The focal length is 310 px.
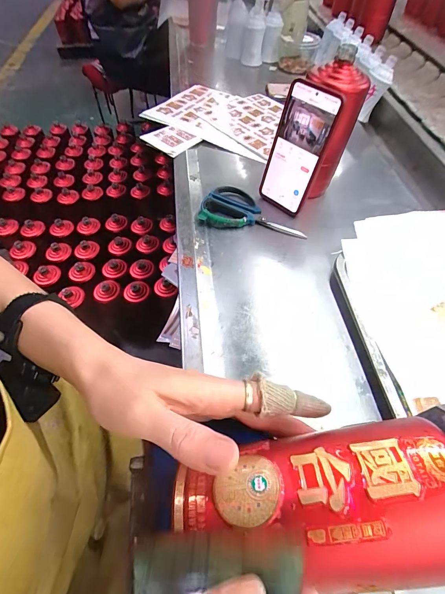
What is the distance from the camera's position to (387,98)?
73.1cm

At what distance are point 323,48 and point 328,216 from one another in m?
0.596

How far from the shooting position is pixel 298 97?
0.426 meters

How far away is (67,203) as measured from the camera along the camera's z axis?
1164 mm

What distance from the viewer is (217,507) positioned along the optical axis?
177 mm

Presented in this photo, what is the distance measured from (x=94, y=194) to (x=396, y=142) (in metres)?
1.000

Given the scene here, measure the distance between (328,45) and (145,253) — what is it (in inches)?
31.48

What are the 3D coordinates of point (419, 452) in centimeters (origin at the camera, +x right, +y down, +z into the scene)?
(11.0, 8.7, 17.6)

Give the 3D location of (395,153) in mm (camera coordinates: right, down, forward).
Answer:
(417, -346, 759)

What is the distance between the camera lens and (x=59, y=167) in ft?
4.185

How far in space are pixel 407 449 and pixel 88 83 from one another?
9.091ft

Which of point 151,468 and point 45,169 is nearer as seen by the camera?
point 151,468

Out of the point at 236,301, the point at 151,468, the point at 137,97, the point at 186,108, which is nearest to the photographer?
the point at 151,468

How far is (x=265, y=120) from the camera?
690 mm

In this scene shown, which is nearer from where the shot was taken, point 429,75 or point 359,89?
point 359,89

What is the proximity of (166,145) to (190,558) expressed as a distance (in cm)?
59.7

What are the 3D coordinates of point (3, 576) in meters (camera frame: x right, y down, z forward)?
(-0.105, 0.134, 0.151)

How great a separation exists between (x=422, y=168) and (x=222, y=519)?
75.3 cm

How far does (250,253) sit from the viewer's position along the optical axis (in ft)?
1.481

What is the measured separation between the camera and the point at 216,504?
17.8cm

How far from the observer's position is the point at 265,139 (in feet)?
2.085

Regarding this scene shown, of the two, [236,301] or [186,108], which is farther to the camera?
[186,108]

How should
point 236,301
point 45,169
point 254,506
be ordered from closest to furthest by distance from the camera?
point 254,506, point 236,301, point 45,169
